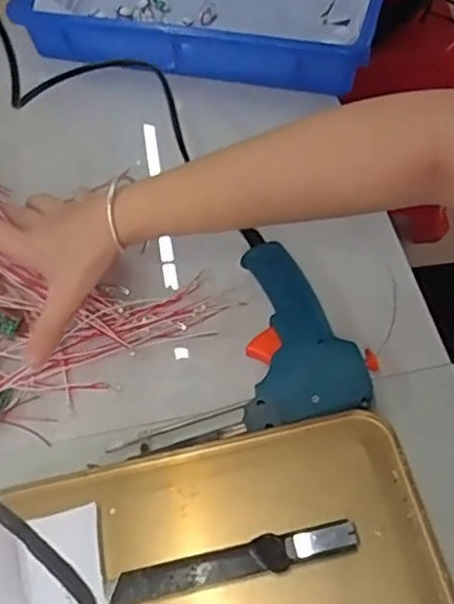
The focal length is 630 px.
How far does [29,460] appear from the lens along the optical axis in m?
0.427

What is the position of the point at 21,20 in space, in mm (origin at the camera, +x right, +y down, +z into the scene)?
(-209, -288, 623)

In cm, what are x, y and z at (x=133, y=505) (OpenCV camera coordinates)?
(-5.0, 10.8, 34.3)

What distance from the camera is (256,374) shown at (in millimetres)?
435

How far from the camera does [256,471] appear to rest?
34.5 cm

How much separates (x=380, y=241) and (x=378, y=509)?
0.225m

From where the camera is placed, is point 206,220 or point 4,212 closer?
point 206,220

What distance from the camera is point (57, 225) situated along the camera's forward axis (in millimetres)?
466

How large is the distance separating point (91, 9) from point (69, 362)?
1.490ft

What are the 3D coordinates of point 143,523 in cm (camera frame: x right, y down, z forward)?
(-4.4, 11.6, 33.7)

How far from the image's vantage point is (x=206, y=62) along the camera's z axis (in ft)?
1.949

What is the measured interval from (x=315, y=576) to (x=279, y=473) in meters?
0.052

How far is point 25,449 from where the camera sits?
431mm

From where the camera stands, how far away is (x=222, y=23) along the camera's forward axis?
2.189 feet

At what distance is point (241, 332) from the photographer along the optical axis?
0.458m

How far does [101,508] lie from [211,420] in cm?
9.9

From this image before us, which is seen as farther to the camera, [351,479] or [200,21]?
[200,21]

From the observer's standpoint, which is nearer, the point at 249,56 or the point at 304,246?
the point at 304,246

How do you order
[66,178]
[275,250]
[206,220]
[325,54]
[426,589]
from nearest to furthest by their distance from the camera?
1. [426,589]
2. [206,220]
3. [275,250]
4. [325,54]
5. [66,178]

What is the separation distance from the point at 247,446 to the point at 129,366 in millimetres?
134

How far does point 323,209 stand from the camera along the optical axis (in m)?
0.397

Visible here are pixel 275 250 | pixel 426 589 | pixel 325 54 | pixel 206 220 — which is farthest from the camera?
pixel 325 54

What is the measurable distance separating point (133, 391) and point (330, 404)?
0.455 ft
